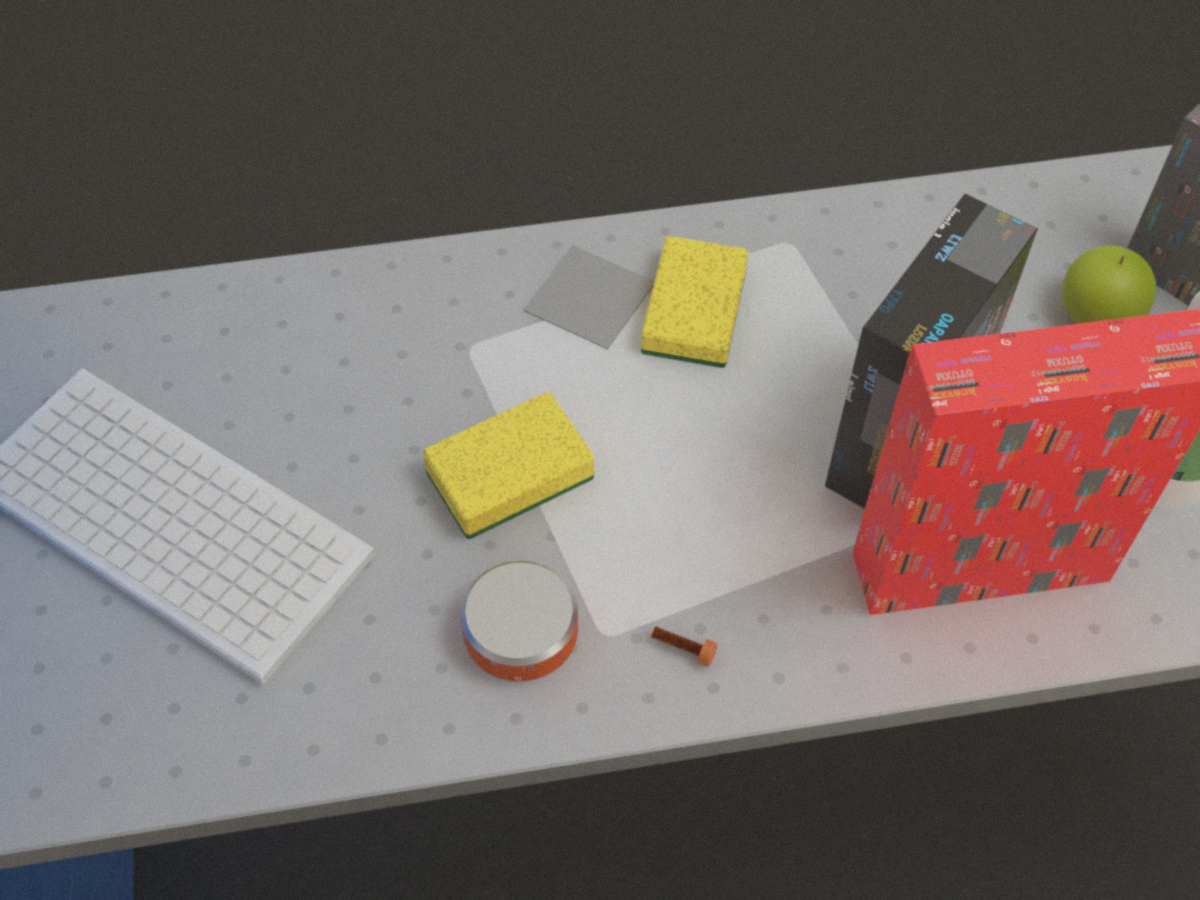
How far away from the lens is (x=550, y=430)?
3.959ft

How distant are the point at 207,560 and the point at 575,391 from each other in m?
0.32

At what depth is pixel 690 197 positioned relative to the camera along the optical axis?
2199 mm

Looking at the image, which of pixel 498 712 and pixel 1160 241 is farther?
pixel 1160 241

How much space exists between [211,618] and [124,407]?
21.0 centimetres

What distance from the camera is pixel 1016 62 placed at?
2.35 meters

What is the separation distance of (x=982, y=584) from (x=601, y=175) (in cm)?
121.8

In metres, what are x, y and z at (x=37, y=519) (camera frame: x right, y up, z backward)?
(-0.428, -0.053, -1.182)

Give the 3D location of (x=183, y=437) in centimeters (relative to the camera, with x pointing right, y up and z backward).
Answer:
(-32.8, 1.0, -122.4)

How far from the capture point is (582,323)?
4.272 ft

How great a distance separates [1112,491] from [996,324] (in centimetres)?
16.9

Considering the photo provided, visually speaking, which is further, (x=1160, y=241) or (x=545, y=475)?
(x=1160, y=241)

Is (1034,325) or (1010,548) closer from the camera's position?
(1010,548)

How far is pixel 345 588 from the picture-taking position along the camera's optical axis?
1.16 metres

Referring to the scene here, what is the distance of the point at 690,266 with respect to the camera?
4.280 feet

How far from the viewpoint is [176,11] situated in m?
2.40

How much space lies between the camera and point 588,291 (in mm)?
1321
